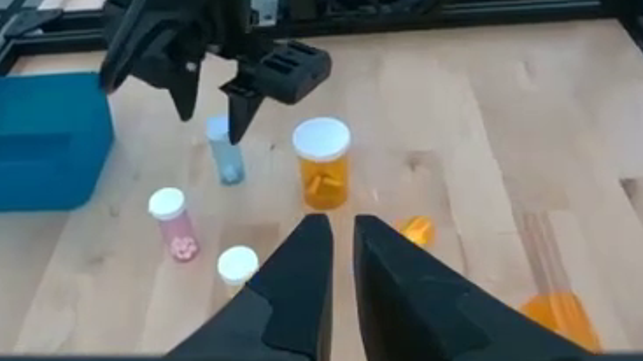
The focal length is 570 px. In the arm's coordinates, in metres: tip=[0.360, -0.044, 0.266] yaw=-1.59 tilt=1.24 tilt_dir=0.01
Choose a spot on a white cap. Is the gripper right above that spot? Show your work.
White cap: pixel (321, 135)
Going straight down, the gripper lands: below the image
Gap right in the image: about -0.005 m
Gap up in the image: about 0.278 m
Image right, in the arm's axes = (cos(yaw), sin(yaw)) = (cos(-1.59), sin(-1.59)) = (-0.019, -1.000)
Image up, in the arm's axes = (-sin(yaw), cos(yaw)) = (1.000, -0.019)
Move = gap right * image right + gap up * image up = -0.005 * (-0.019, -1.000) + 0.278 * (1.000, -0.019) = (0.278, 0.000) m
New position = tip + move = (0.360, -0.044) + (0.278, 0.000) = (0.638, -0.044) m
Length of the move = sqrt(0.278^2 + 0.000^2) = 0.278 m
Lined up (within 0.02 m)? 0.278 >= 0.02, so no
